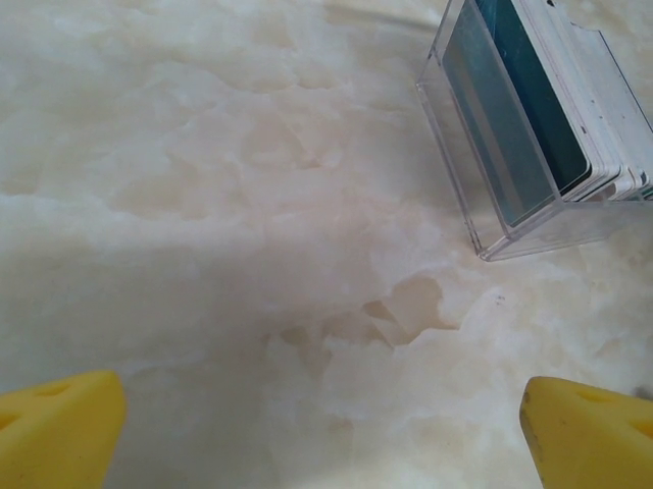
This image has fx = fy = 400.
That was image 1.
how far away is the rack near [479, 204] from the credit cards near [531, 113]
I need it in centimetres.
6.9cm.

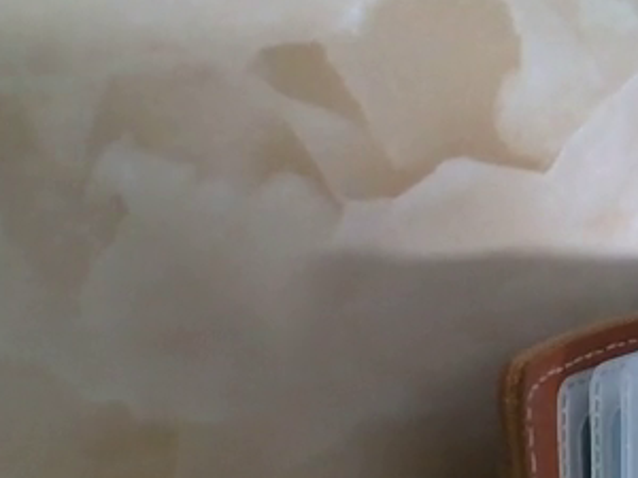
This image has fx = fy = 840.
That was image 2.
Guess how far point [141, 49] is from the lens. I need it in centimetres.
9.4cm.

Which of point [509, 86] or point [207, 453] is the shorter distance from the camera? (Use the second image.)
Point [207, 453].

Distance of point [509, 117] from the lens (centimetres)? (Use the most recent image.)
11.7cm.

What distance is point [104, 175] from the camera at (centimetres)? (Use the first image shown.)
14.9cm.

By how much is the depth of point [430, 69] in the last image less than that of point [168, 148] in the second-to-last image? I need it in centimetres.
5.0cm.

